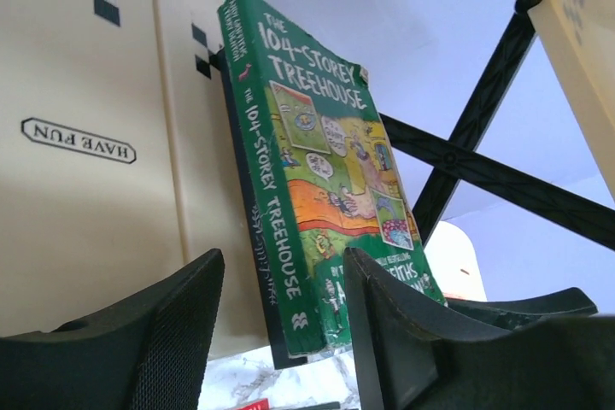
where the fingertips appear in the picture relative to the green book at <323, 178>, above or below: below
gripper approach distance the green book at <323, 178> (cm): 6.0
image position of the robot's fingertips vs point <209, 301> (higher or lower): higher
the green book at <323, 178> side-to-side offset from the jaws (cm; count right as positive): +2.0
